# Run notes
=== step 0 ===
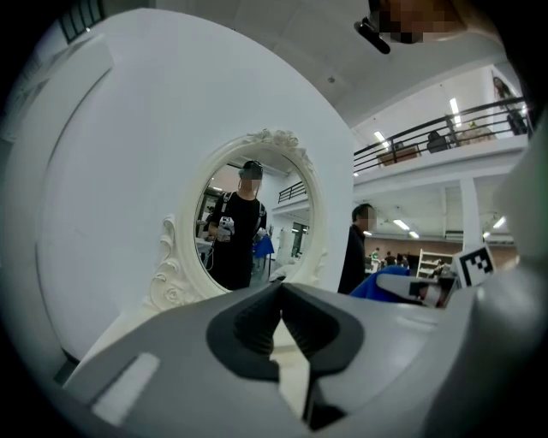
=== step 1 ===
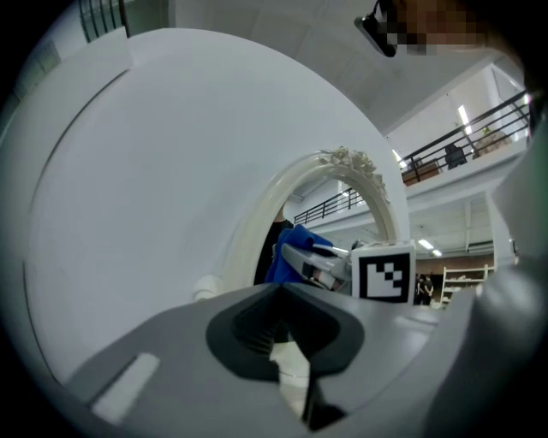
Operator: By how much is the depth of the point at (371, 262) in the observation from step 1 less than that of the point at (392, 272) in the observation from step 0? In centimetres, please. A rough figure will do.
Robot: 6
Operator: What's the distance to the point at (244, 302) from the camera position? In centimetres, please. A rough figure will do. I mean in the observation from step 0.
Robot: 7
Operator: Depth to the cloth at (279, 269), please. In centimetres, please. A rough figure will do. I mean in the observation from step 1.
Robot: 21
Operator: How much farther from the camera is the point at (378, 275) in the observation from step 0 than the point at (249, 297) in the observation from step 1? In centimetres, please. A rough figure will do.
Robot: 9
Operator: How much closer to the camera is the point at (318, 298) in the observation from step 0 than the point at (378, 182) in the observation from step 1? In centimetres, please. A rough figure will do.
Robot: 26
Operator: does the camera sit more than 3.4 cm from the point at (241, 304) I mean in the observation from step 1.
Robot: yep
